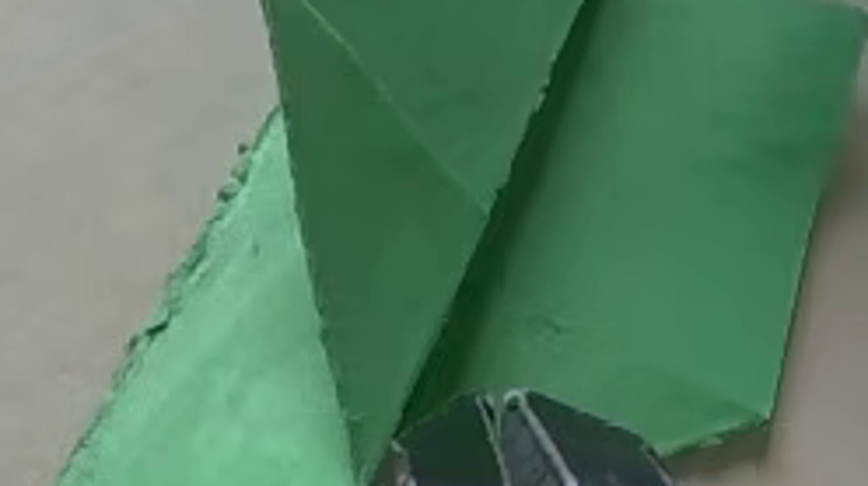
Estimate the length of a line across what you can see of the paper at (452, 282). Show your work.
Actual size: about 6.8 cm
Edges: (229, 187), (764, 415)
Size in pixels = sqrt((764 - 229)^2 + (415 - 187)^2) = 582 px
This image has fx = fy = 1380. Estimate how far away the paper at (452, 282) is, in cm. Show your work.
Distance from the camera = focal length * actual size / size in pixels = 1380 * 6.8 / 582 = 16.1 cm
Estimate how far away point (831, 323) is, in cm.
17.9
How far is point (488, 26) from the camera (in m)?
0.172
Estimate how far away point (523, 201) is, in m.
0.169
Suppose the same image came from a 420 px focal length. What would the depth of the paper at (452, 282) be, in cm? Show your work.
Distance from the camera = focal length * actual size / size in pixels = 420 * 6.8 / 582 = 4.9 cm
